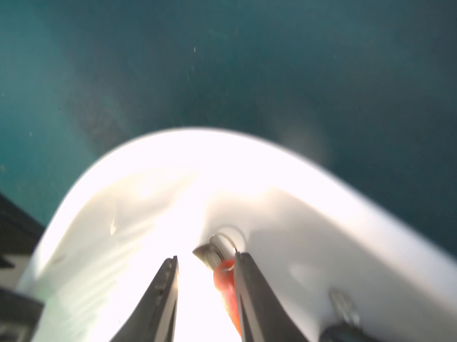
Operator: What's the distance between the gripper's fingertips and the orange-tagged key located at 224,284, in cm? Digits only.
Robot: 1.0
